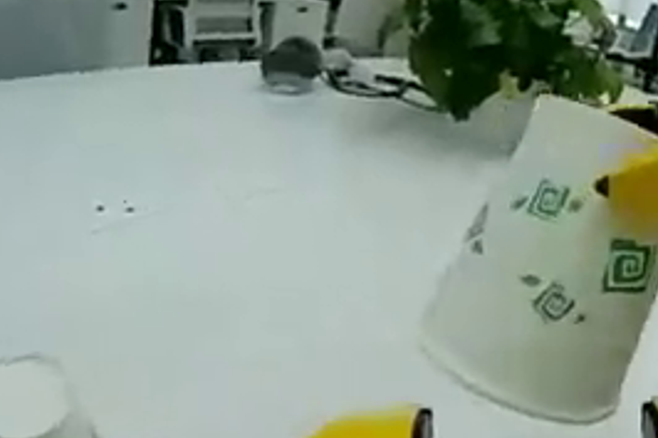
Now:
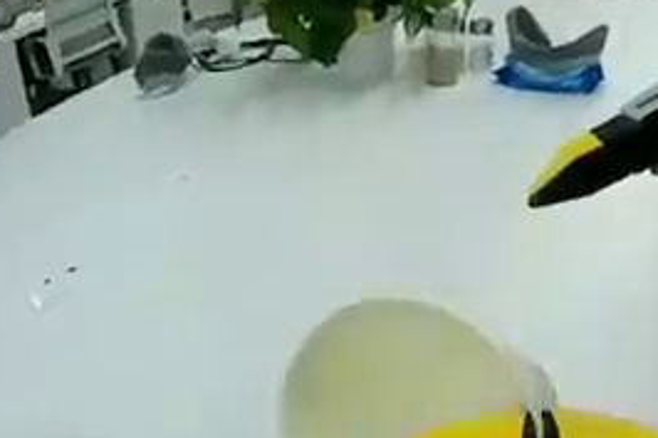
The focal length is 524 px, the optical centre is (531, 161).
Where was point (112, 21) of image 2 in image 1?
[253, 18]
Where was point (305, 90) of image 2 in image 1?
[428, 139]
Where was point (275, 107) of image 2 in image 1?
[393, 146]
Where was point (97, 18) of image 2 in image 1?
[240, 10]
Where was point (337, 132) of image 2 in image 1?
[450, 185]
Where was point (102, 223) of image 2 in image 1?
[180, 184]
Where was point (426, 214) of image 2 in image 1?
hidden
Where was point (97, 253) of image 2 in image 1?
[164, 208]
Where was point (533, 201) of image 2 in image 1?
moved
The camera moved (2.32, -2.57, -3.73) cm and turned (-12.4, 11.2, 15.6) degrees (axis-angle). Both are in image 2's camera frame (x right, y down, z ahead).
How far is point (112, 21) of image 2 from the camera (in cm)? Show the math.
In image 1: (253, 18)
Lens distortion: too large to triangulate
Depth ≈ 218.7 cm
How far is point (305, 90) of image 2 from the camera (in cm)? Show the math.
In image 1: (428, 139)
Lens distortion: too large to triangulate
Depth ≈ 80.9 cm
